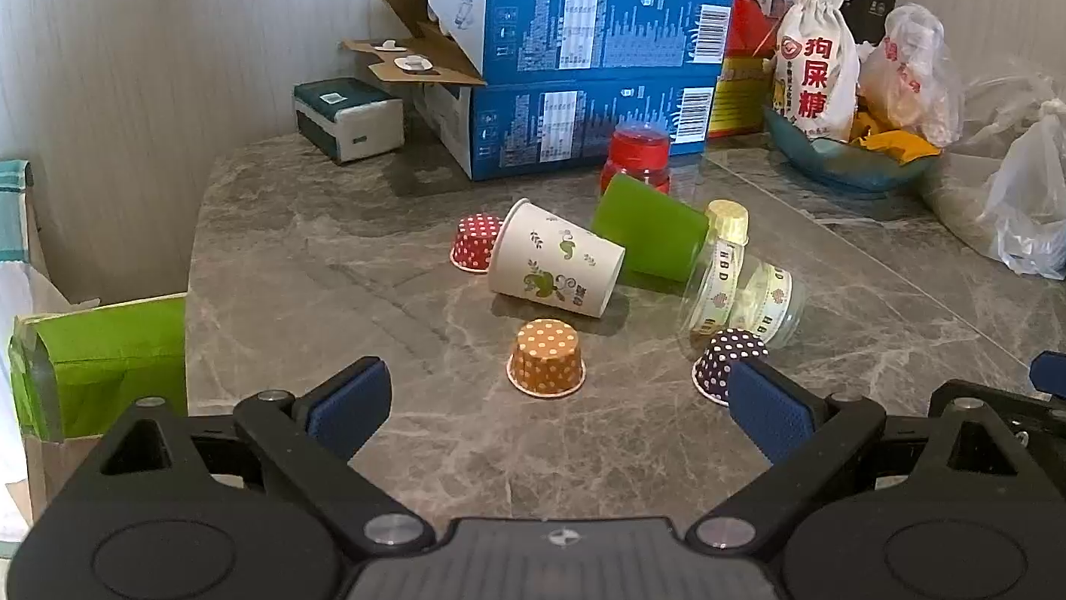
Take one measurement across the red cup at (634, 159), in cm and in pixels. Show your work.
True span: about 6.0 cm
Endpoints: (606, 159), (668, 159)
Span in the image = 668 - 606 = 62 px
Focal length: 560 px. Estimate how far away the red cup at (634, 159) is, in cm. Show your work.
Depth = focal length * true span / span in the image = 560 * 6.0 / 62 = 54.2 cm
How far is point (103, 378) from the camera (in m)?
0.31
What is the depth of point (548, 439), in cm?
30.4
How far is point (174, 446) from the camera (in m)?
0.07
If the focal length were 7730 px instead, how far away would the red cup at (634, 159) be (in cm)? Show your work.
Depth = focal length * true span / span in the image = 7730 * 6.0 / 62 = 748.1 cm
